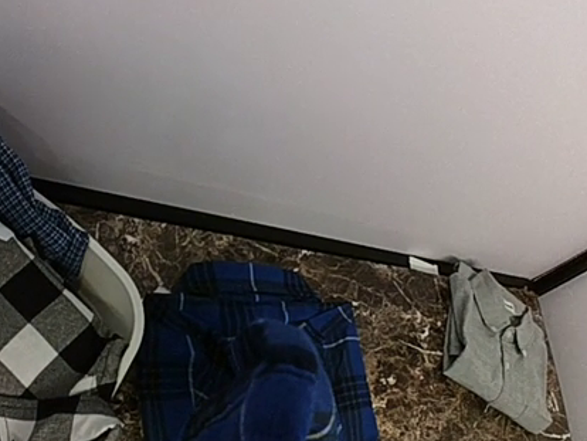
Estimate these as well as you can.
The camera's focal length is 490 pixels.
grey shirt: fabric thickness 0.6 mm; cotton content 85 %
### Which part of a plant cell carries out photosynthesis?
The chloroplast

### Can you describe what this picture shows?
Folded shirts lie on a brown marble-patterned surface beside a pale wall, with checked clothes in a light-coloured container on the left and a blue plaid sleeve or cloth-covered shape in the foreground.

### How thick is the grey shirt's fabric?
0.6 mm

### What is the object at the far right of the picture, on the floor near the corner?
A folded grey shirt

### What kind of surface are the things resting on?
They are on a dark brown surface with a pale, marble-like veined pattern.

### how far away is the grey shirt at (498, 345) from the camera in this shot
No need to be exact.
69 centimeters

